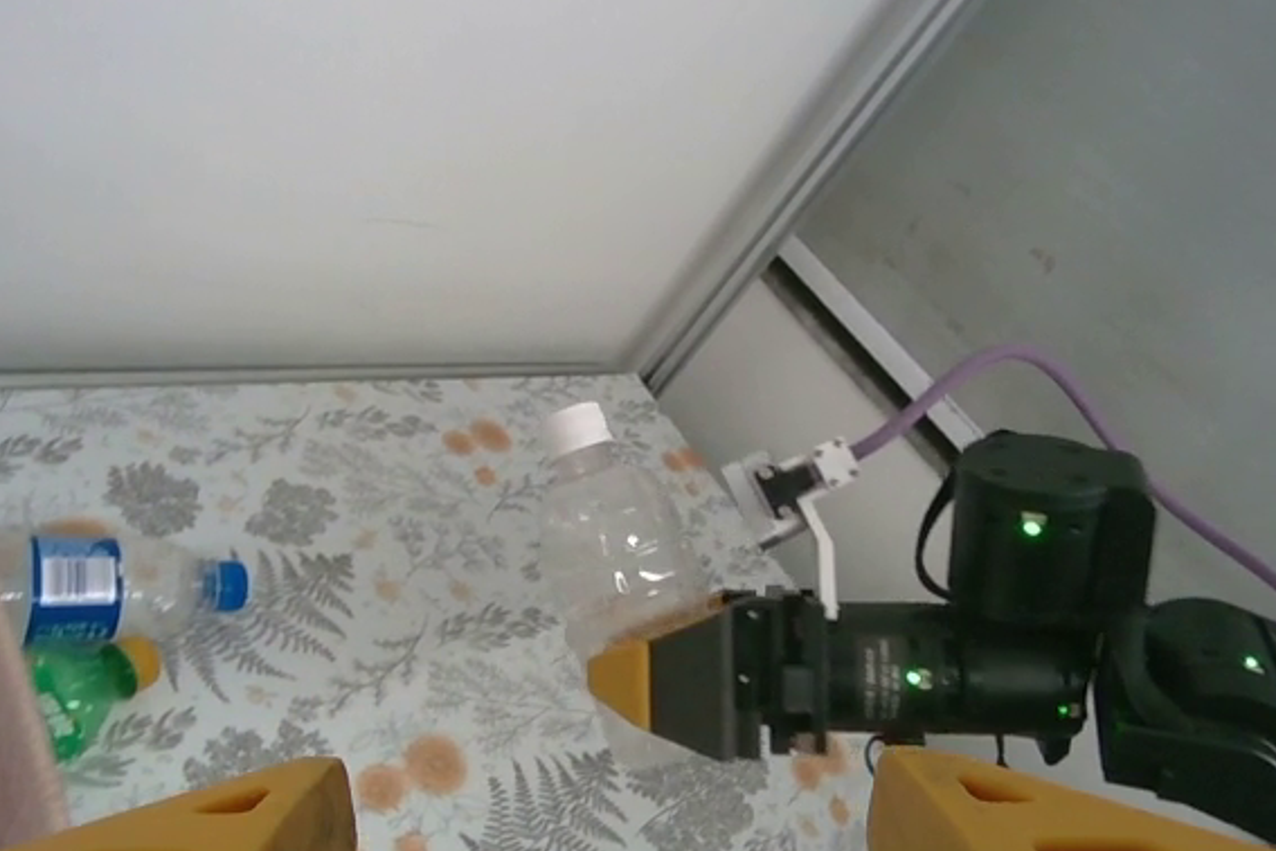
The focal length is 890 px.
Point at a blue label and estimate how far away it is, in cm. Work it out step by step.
Location: (75, 568)
Edges: (73, 640), (77, 539)
Apparent size = √((77 - 73)² + (640 - 539)²) = 101 px
Real size ≈ 5.2 cm
Depth = focal length · real size / apparent size = 890 · 5.2 / 101 = 45.8 cm
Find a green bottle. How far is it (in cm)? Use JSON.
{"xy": [79, 685], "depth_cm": 42.5}
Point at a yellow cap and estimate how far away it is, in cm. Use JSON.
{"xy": [140, 651], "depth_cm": 46.8}
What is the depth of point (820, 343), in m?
0.998
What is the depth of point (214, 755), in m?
0.483
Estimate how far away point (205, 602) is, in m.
0.510
